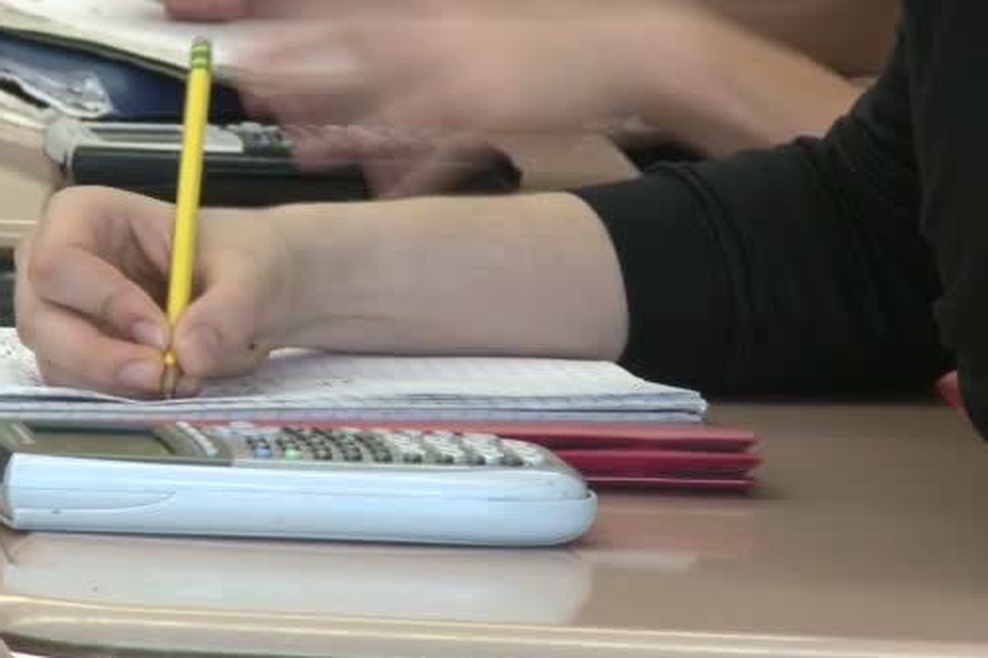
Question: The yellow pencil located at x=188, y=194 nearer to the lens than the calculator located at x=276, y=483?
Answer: No.

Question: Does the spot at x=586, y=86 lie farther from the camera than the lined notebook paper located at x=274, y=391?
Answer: Yes.

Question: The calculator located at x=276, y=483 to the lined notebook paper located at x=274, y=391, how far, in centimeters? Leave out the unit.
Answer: 16.3

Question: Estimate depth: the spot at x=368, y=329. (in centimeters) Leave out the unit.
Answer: 124.1

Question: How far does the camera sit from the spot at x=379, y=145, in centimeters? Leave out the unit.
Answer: 147.2

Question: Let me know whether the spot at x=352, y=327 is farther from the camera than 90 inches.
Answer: No.

